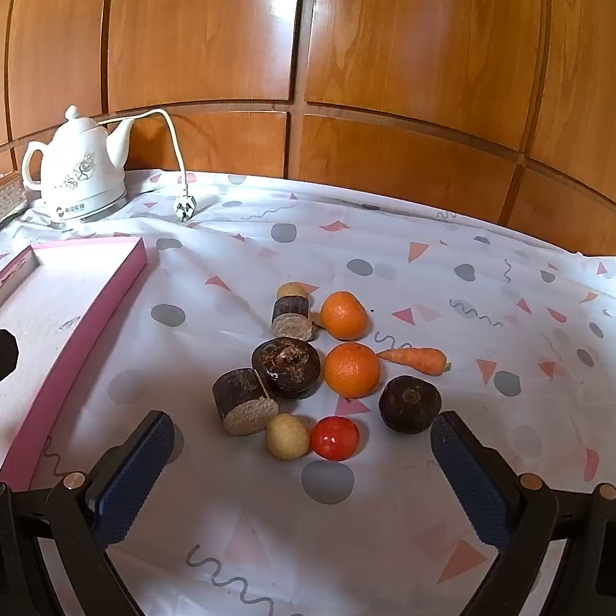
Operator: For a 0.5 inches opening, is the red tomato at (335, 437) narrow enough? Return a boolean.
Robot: False
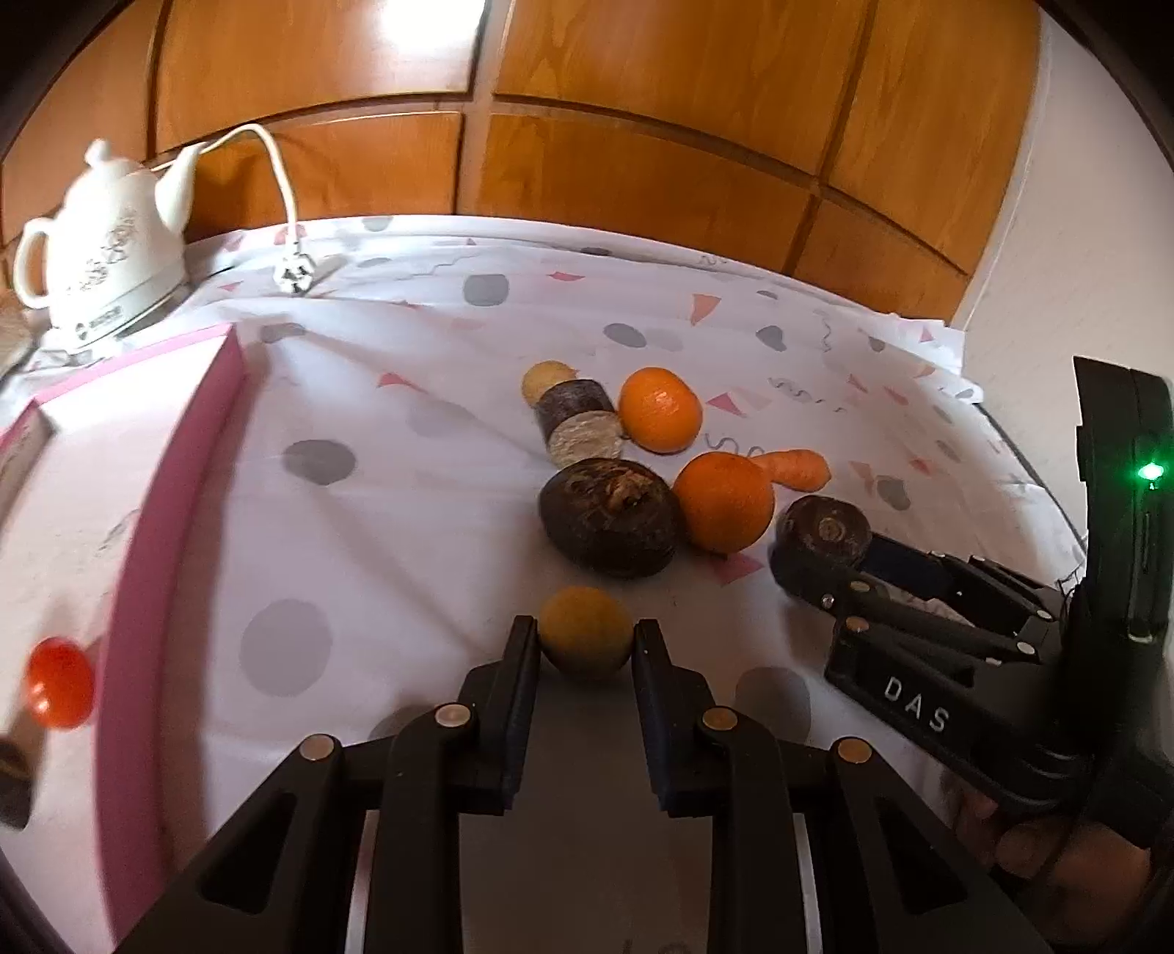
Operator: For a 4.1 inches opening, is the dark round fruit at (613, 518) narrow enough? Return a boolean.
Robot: True
